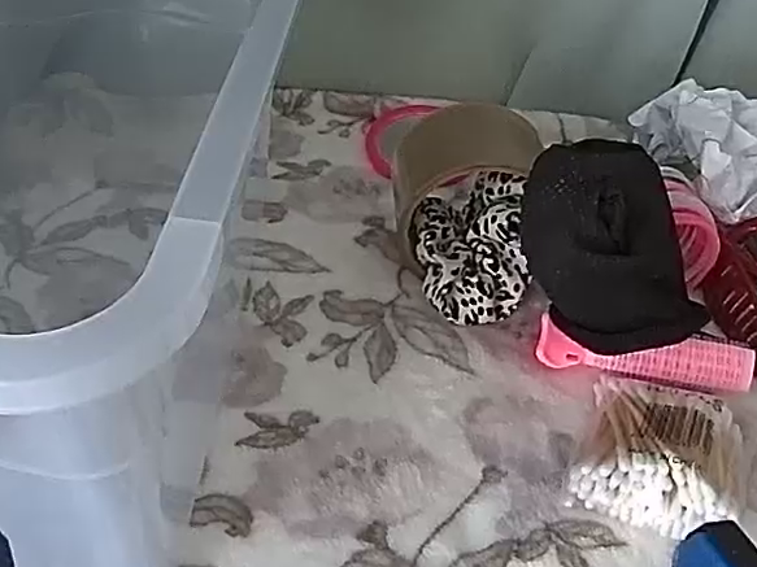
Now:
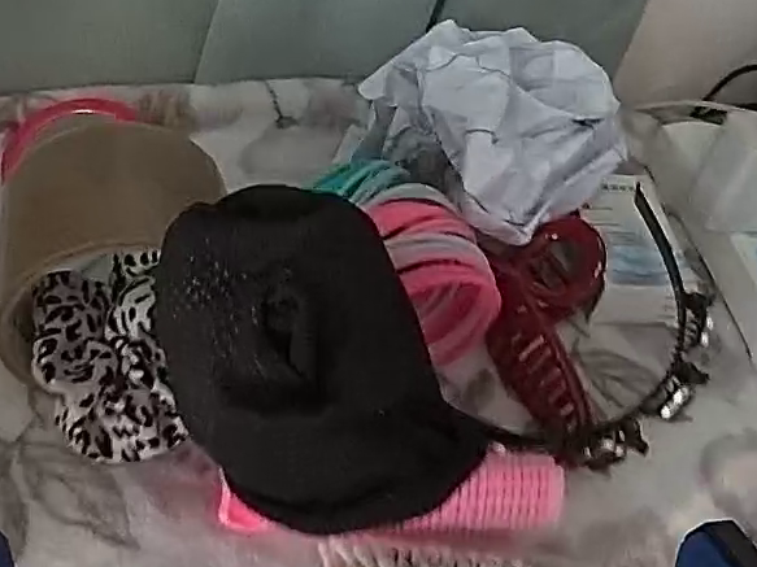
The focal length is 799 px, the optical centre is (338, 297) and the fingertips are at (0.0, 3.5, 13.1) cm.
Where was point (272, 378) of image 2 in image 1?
[602, 239]
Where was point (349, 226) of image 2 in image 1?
[647, 165]
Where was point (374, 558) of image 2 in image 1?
[634, 388]
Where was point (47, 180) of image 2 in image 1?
[437, 129]
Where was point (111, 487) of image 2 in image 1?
[456, 337]
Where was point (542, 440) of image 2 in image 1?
[738, 343]
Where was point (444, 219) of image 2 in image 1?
[690, 191]
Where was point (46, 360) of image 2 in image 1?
[428, 243]
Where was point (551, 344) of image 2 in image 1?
[745, 294]
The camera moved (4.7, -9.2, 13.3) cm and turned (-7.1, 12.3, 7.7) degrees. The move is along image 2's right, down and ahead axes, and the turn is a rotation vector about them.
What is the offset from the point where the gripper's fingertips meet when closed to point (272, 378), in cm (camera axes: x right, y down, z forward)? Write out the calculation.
Match in image 1: (602, 239)
Lens distortion: small
With the camera's turn undone = (602, 239) rotated by (7.1, -12.3, -7.7) degrees = (409, 120)
Shift in y = 120 - 378 = -258 px
Pixels from centre = 120 - 297 = -177 px
Depth = (focal length · move down - pixels from centre · move ahead) / shift = (799 · (-9.2) - (-177) · 13.3) / (-258) = (-7350.8 - (-2354.1)) / (-258) = -4996.7 / (-258) = 19.4 cm
Right of the camera = (x - centre x) · depth / focal length = (272 - 338) · 19.4 / 799 = -1.6 cm
Down from the camera = (y - centre y) · depth / focal length = (378 - 297) · 19.4 / 799 = 2.0 cm
Offset = (right, down, depth) - fingertips = (-1.6, 2.0, 19.4) - (0.0, 3.5, 13.1) = (-1.6, -1.5, 6.3) cm
Between the fingers? no
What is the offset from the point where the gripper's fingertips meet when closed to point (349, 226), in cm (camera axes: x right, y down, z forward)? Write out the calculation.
Match in image 1: (647, 165)
Lens distortion: too large to triangulate
Depth ≈ 19.6 cm
Right of the camera = (x - centre x) · depth / focal length = (349 - 338) · 19.6 / 799 = 0.3 cm
Down from the camera = (y - centre y) · depth / focal length = (226 - 297) · 19.6 / 799 = -1.7 cm
Offset = (right, down, depth) - fingertips = (0.3, -1.7, 19.6) - (0.0, 3.5, 13.1) = (0.3, -5.2, 6.5) cm
Between the fingers? no
